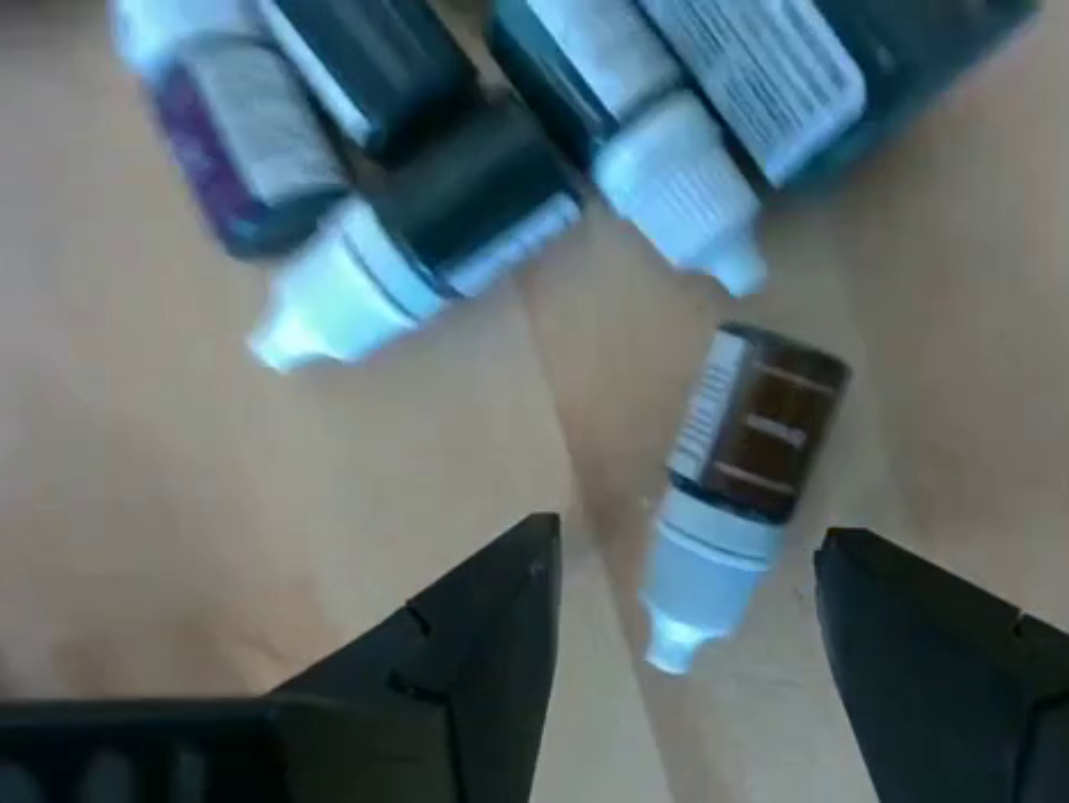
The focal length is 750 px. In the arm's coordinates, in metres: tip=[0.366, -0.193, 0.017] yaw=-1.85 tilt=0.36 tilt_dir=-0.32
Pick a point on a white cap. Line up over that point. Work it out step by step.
White cap: at (668, 175)
Going straight down, the gripper lands at: (694, 549)
Offset right in the picture ~ -0.005 m
Offset up in the picture ~ 0.049 m
Picture right, in the arm's axes = (cos(yaw), sin(yaw)) = (cos(-1.85), sin(-1.85)) = (-0.276, -0.961)
Picture up, in the arm's axes = (-sin(yaw), cos(yaw)) = (0.961, -0.276)
Move = offset right * picture right + offset up * picture up = -0.005 * (-0.276, -0.961) + 0.049 * (0.961, -0.276) = (0.048, -0.009) m
New position = tip + move = (0.366, -0.193) + (0.048, -0.009) = (0.414, -0.202) m
Distance to move = sqrt(0.048**2 + (-0.009)**2) = 0.049 m
Already lined up (within 0.02 m)? 0.049 >= 0.02, so no
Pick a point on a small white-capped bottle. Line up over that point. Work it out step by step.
Small white-capped bottle: at (590, 67)
Going straight down, the gripper lands at: (694, 549)
Offset right in the picture ~ -0.014 m
Offset up in the picture ~ 0.060 m
Picture right, in the arm's axes = (cos(yaw), sin(yaw)) = (cos(-1.85), sin(-1.85)) = (-0.276, -0.961)
Picture up, in the arm's axes = (-sin(yaw), cos(yaw)) = (0.961, -0.276)
Move = offset right * picture right + offset up * picture up = -0.014 * (-0.276, -0.961) + 0.060 * (0.961, -0.276) = (0.062, -0.003) m
New position = tip + move = (0.366, -0.193) + (0.062, -0.003) = (0.428, -0.196) m
Distance to move = sqrt(0.062**2 + (-0.003)**2) = 0.062 m
Already lined up (within 0.02 m)? 0.062 >= 0.02, so no
